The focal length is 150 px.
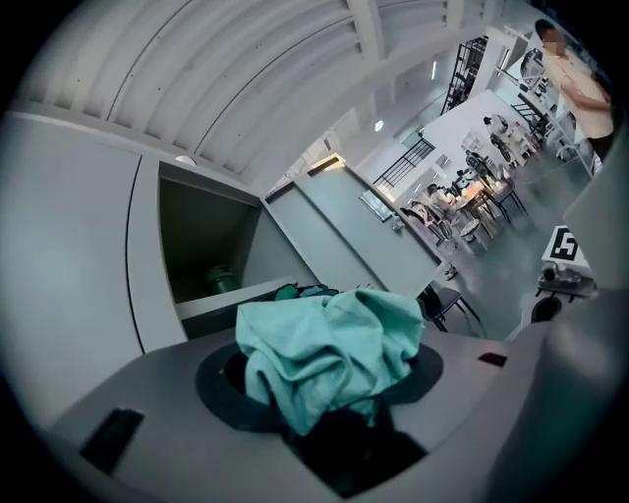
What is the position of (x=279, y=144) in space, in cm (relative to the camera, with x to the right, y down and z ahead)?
(-29.0, -88.8, 109.2)

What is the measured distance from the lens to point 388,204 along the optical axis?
0.332m

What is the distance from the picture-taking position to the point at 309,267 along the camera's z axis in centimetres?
31.3

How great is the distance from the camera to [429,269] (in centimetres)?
29.3

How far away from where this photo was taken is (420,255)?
1.001 ft

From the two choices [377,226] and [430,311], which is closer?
[377,226]

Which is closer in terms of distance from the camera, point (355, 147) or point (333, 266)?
point (333, 266)

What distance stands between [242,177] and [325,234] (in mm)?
1310

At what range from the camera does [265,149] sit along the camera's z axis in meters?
1.147

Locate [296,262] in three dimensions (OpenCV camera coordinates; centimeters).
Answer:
(-3.9, 3.0, 32.5)

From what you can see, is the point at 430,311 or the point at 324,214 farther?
the point at 430,311

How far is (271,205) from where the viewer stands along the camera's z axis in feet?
1.194

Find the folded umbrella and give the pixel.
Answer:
[335,344]

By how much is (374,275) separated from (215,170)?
1307mm

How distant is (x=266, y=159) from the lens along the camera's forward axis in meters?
1.138

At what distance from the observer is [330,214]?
0.341 metres

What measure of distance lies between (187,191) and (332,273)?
0.328m

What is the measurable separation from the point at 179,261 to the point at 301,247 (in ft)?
0.987
